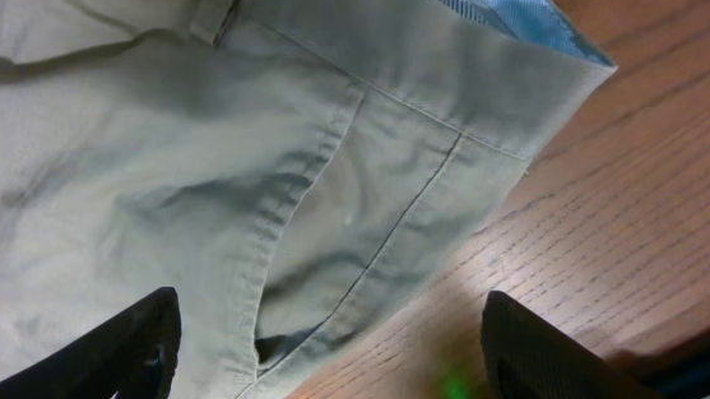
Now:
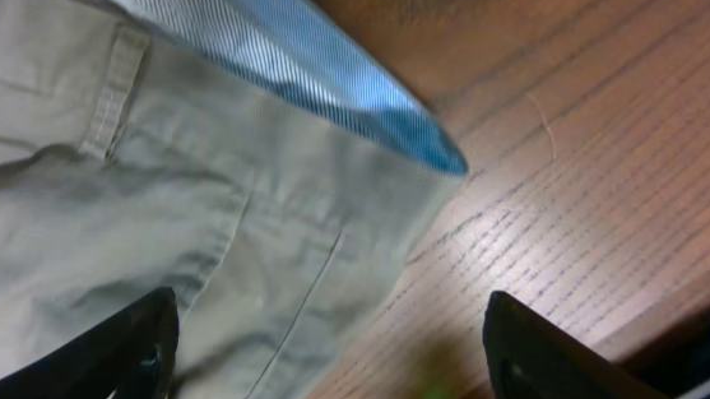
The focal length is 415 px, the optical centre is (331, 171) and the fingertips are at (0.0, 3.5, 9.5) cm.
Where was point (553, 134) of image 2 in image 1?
[638, 124]
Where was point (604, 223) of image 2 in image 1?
[669, 218]
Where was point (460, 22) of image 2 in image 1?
out of view
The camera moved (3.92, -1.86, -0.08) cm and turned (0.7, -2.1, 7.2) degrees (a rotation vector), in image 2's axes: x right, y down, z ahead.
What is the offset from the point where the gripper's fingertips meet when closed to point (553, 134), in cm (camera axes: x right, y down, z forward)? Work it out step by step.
Match in image 1: (638, 124)
Lens distortion: small
With the camera's turn undone = (638, 124) rotated by (-0.7, 2.1, -7.2) degrees = (653, 88)
Shift in x = 653 - 553 = 100 px
Pixels from centre = 653 - 331 = 322 px
Depth = (focal length * move right - pixels from centre * move ahead) / shift = (415 * 3.92 - 322 * (-0.08)) / 100 = (1626.8 - (-25.76)) / 100 = 1652.56 / 100 = 16.5 cm
Right of the camera = (x - centre x) * depth / focal length = (553 - 331) * 16.5 / 415 = 8.8 cm
Down from the camera = (y - centre y) * depth / focal length = (134 - 171) * 16.5 / 415 = -1.5 cm
Offset = (right, down, depth) - fingertips = (8.8, -1.5, 16.5) - (0.0, 3.5, 9.5) = (8.8, -5.0, 7.0) cm
Between the fingers? no
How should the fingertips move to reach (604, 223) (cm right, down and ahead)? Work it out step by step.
Match in image 1: (669, 218)
Lens distortion: small
With the camera's turn undone = (669, 218) rotated by (-0.7, 2.1, -7.2) degrees = (699, 180)
Shift in x = 699 - 604 = 95 px
Pixels from centre = 699 - 331 = 368 px
Depth = (focal length * move right - pixels from centre * move ahead) / shift = (415 * 3.92 - 368 * (-0.08)) / 95 = (1626.8 - (-29.44)) / 95 = 1656.24 / 95 = 17.4 cm
Right of the camera: about 11.6 cm
Down from the camera: about 2.2 cm
Offset = (right, down, depth) - fingertips = (11.6, 2.2, 17.4) - (0.0, 3.5, 9.5) = (11.6, -1.3, 7.9) cm
Between the fingers? no
